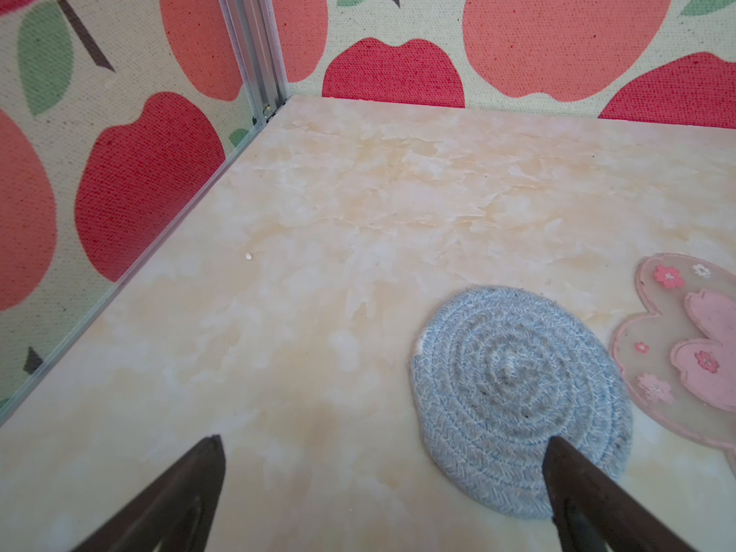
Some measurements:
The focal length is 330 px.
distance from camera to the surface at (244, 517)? about 143 millimeters
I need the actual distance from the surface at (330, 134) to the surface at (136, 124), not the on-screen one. about 167 millimeters
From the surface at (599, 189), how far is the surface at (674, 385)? about 158 millimeters
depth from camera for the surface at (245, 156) about 318 millimeters
